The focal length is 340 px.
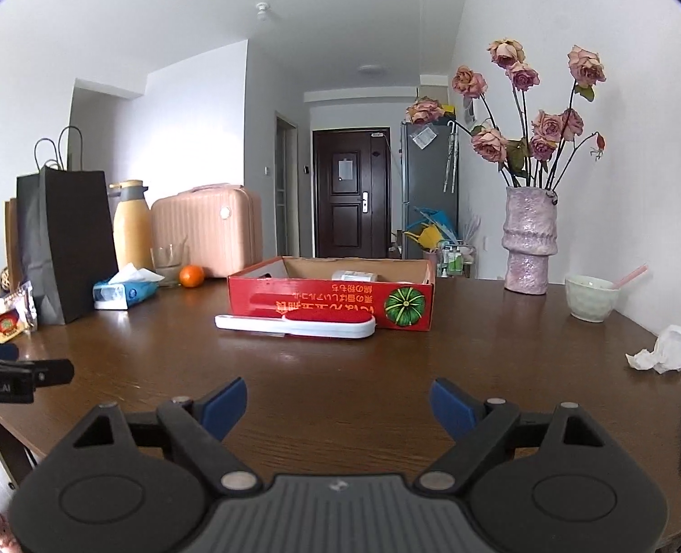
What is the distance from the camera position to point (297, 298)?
503 mm

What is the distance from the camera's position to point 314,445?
0.775 ft

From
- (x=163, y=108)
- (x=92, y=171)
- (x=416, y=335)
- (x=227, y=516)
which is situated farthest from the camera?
(x=163, y=108)

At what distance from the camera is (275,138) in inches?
142.02

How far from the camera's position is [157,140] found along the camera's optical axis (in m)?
3.010

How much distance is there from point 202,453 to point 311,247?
5.042m

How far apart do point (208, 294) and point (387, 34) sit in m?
3.170

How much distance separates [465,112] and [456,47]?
87.1 cm

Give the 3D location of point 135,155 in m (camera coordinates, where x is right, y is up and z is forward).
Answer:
(-2.282, 1.403, 3.095)

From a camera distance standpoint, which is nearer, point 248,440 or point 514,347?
point 248,440

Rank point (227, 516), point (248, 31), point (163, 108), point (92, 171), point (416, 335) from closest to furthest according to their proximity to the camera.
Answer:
point (227, 516), point (416, 335), point (92, 171), point (248, 31), point (163, 108)

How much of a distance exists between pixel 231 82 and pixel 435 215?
2.309 metres

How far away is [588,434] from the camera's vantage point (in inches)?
2.46

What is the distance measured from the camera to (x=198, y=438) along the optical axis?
67 millimetres

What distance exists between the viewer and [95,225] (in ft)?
2.069

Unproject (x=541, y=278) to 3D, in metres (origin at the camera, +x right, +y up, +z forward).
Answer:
(0.450, 0.004, 0.660)

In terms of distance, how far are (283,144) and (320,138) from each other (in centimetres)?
97.0

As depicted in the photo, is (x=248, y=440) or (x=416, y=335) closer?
(x=248, y=440)

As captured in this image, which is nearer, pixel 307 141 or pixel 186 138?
pixel 186 138

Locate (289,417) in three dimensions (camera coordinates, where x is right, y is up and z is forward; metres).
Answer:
(-0.045, -0.122, 0.275)

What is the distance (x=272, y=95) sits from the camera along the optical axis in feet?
11.079

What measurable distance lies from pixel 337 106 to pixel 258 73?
1.939 meters

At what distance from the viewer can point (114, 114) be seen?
10.014ft
